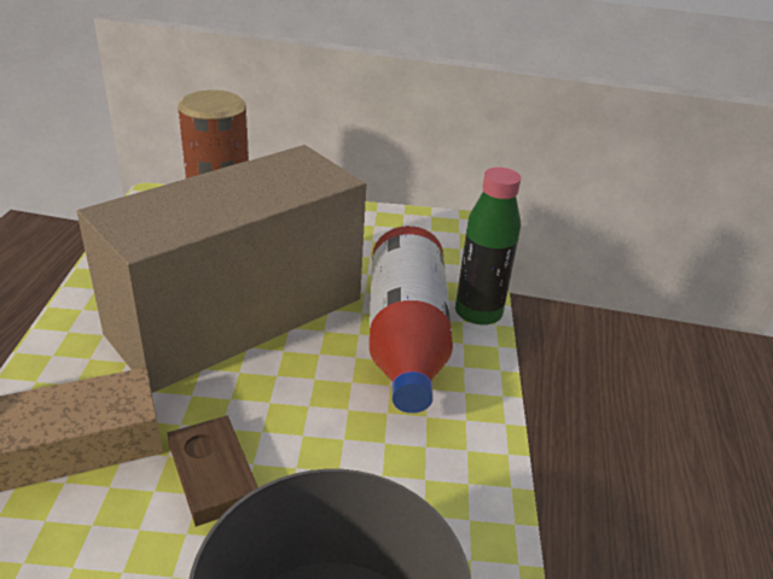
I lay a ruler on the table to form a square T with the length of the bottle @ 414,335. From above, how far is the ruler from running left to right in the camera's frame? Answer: Roughly 2 degrees
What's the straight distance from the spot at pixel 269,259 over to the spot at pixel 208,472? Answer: Roughly 17.2 centimetres
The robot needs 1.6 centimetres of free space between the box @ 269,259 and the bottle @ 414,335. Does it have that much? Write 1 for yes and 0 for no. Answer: 0
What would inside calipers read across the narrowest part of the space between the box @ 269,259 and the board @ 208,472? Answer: Roughly 5.7 centimetres
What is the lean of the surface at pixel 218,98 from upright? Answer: Roughly 90 degrees
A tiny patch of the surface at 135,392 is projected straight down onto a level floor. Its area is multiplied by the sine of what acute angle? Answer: Roughly 90 degrees
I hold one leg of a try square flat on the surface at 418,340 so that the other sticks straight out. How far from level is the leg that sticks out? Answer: Roughly 60 degrees
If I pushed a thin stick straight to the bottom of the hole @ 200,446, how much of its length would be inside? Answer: Roughly 0.4 centimetres
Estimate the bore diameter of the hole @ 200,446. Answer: Roughly 2.2 centimetres
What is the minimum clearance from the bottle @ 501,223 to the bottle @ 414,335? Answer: Roughly 1.2 centimetres
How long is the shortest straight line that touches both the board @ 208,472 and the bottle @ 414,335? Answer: Roughly 11.1 centimetres
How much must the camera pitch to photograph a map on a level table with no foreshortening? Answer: Roughly 54 degrees
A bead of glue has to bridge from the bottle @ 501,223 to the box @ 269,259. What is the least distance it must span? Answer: Roughly 8.8 centimetres
